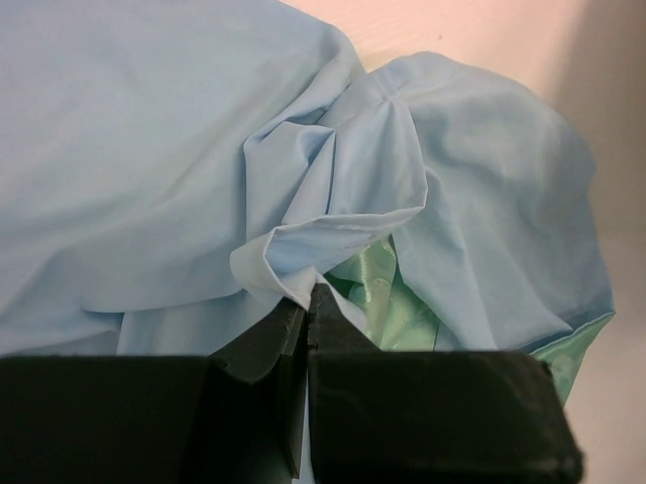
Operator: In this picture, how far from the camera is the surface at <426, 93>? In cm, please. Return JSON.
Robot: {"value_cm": 24.7}
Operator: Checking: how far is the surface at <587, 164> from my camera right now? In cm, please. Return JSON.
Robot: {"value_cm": 32.3}
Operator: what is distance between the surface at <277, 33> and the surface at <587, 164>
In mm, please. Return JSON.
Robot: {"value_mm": 268}
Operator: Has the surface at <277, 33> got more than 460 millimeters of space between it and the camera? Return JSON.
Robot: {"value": false}
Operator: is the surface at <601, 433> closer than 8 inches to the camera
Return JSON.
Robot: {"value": false}
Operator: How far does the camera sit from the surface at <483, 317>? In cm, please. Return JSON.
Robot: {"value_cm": 29.0}
